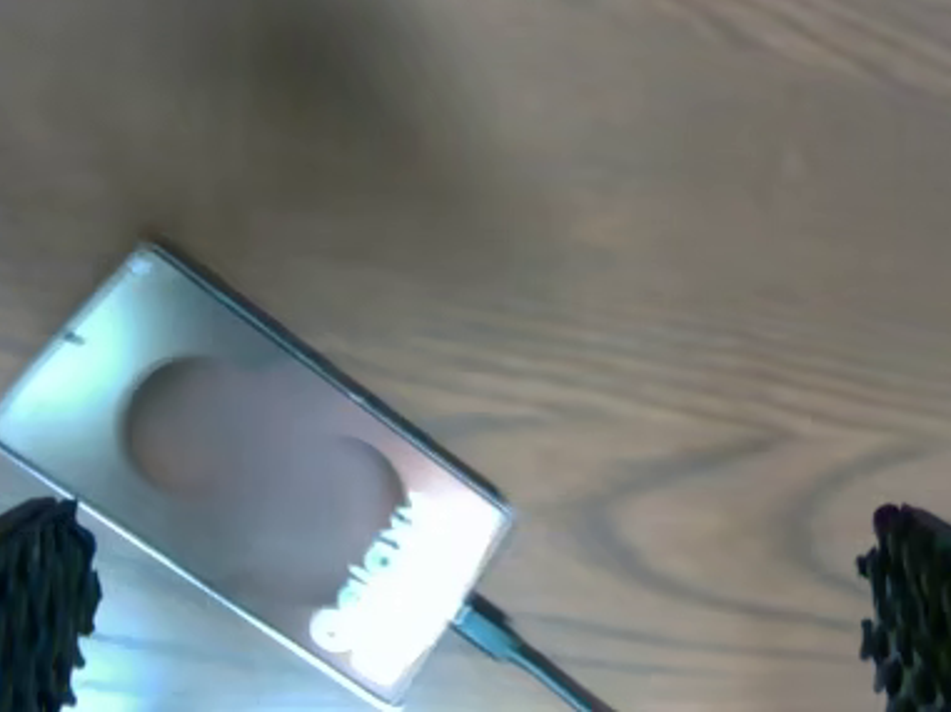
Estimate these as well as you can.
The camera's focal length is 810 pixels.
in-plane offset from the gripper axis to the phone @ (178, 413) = left: 11 centimetres, down: 9 centimetres
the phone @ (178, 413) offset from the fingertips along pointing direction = 15 centimetres
